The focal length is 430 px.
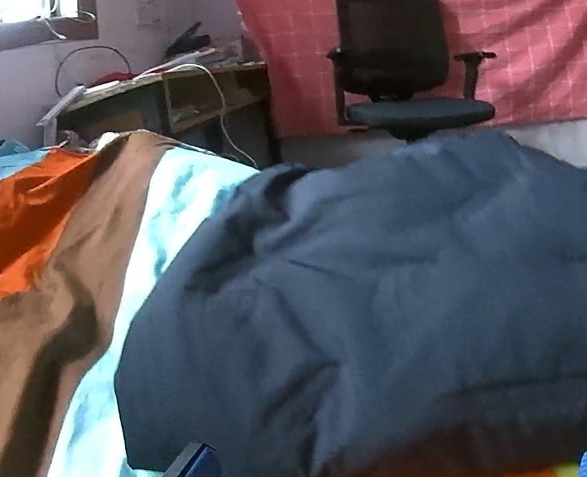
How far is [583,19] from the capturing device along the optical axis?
1465 millimetres

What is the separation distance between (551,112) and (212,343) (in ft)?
6.638

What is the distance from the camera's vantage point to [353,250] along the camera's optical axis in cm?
23.1

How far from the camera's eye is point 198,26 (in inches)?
62.67

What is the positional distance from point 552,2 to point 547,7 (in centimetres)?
4.1

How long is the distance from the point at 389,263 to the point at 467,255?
0.138ft

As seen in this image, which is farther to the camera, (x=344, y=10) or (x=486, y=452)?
(x=344, y=10)

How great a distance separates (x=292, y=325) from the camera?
0.684 ft

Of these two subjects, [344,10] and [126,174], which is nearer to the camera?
[126,174]

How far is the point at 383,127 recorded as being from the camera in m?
1.355

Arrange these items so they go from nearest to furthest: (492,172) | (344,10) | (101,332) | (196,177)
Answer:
(492,172), (101,332), (196,177), (344,10)

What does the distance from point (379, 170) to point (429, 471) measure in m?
0.187

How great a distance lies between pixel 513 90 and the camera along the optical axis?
168.1cm

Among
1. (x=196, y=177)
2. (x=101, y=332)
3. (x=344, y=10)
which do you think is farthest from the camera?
(x=344, y=10)

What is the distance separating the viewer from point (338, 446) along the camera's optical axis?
182mm

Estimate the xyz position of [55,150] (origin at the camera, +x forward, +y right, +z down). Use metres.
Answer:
(0.817, -0.527, -0.212)

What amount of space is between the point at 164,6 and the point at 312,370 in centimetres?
178.7

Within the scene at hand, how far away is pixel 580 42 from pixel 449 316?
2.043m

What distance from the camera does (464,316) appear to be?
0.625 ft

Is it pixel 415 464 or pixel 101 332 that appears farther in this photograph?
pixel 101 332

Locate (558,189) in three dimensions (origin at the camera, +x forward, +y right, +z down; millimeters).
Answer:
(233, 164, -38)

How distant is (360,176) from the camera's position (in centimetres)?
27.5

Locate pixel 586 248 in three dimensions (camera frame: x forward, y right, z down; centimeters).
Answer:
(20.3, 16.5, -0.1)
